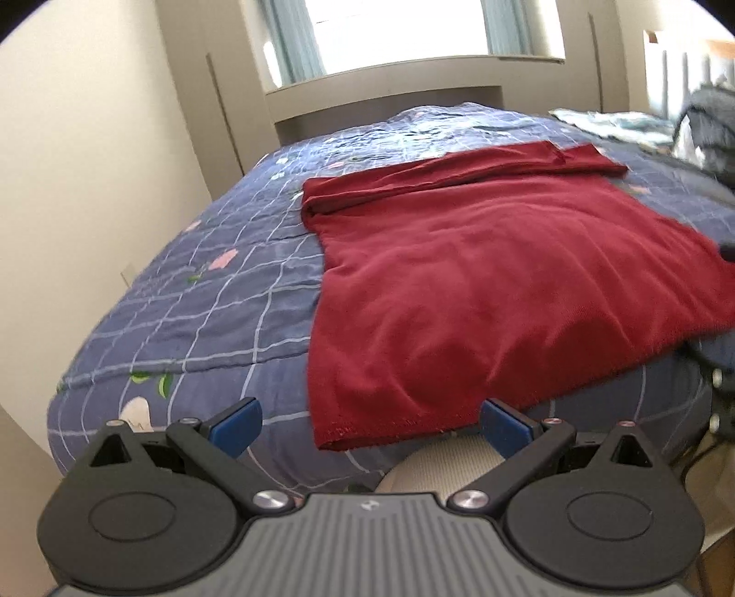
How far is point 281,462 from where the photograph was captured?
0.650 feet

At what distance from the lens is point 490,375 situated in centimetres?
18.4

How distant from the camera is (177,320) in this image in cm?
30.9

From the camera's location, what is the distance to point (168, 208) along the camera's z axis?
1.481m

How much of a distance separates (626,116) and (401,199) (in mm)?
1264

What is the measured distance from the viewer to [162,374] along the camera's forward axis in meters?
0.245

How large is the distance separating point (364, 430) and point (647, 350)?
0.181 m

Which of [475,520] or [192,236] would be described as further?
[192,236]

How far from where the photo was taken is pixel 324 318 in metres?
0.244

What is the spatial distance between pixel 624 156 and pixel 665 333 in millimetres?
540

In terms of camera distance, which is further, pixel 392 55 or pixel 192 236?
pixel 392 55

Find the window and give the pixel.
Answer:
[404, 32]

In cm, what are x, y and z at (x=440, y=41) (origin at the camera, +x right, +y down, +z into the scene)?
(47.9, -194.8, 177.8)

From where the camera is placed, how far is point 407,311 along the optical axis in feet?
0.758

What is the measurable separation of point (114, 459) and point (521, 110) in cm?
226.9

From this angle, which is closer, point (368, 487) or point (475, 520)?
point (475, 520)

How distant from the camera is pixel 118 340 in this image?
0.305m

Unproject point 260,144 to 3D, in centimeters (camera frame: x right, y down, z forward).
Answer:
(-66.7, -103.7, 176.7)
